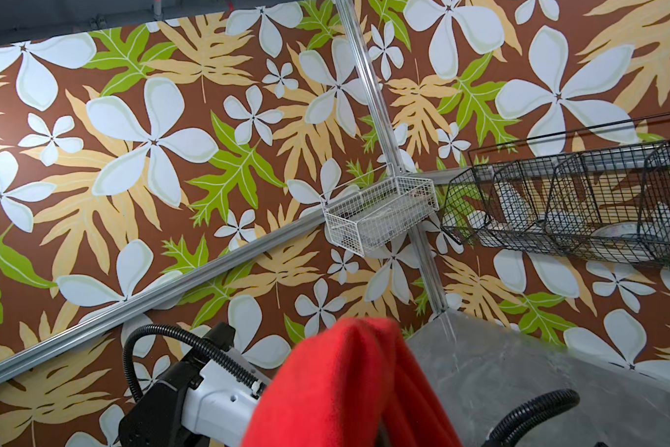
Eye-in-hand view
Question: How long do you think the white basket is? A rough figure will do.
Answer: 30 cm

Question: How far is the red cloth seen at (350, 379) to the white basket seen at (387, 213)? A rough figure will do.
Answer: 74 cm

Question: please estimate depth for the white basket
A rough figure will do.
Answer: 81 cm

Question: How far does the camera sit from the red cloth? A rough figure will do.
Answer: 8 cm

